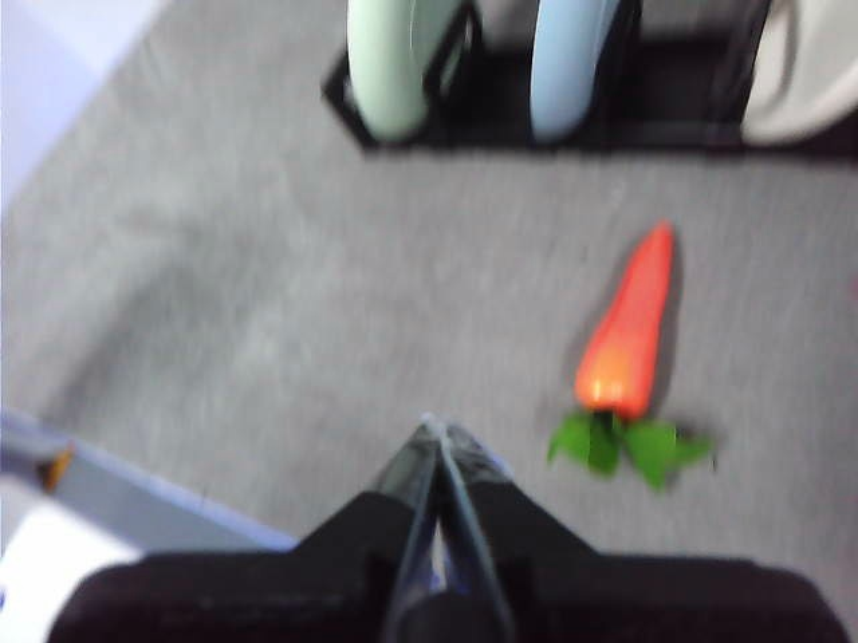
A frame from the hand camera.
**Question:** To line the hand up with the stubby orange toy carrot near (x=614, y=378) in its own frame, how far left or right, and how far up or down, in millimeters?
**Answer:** 97 mm to the right, 79 mm down

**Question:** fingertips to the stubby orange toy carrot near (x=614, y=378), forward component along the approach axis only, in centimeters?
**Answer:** 18.5 cm

